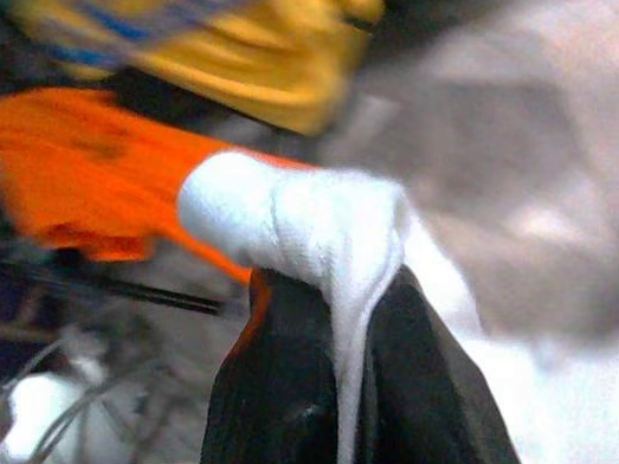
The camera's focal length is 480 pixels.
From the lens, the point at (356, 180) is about 78 mm away.
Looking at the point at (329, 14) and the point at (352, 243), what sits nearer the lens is the point at (352, 243).
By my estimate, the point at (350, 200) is 74 mm from the camera.
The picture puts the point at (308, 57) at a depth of 920 mm.
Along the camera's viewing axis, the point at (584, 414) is 692 mm out.
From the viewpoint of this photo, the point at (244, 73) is 930 mm away.
